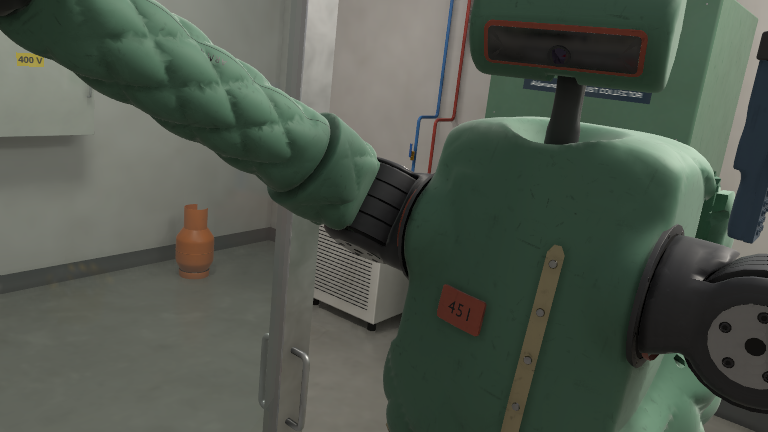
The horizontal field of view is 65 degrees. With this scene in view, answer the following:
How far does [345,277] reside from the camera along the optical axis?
380.1cm

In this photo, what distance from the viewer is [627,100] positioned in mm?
2436

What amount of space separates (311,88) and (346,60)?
12.174 ft

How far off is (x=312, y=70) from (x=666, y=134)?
1.874 m

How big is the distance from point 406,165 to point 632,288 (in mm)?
3732

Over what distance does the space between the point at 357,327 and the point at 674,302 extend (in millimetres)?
3312

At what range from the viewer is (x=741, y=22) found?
8.256 ft

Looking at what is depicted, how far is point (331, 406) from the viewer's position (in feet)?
9.537

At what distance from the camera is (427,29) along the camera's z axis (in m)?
4.042

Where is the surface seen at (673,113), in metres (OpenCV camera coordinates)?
(1.115, -0.395, 2.336)

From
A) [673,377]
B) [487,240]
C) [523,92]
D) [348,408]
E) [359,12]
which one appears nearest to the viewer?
[487,240]

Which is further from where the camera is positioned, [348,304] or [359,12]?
[359,12]

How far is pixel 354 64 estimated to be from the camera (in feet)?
14.687

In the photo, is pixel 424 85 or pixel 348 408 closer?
pixel 348 408

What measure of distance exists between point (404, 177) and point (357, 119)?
3.779 m

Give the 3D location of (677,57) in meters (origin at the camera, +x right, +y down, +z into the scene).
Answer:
(1.115, -0.602, 2.303)

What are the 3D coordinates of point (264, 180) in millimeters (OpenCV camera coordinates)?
(-146, -43, 743)

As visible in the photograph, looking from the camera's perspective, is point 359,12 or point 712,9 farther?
point 359,12

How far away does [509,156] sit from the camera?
0.680m

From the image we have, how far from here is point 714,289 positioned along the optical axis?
554 millimetres

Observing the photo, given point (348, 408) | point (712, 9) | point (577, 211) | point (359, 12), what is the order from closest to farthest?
point (577, 211) < point (712, 9) < point (348, 408) < point (359, 12)

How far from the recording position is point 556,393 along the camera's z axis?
644 mm

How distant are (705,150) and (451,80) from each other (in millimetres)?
1789
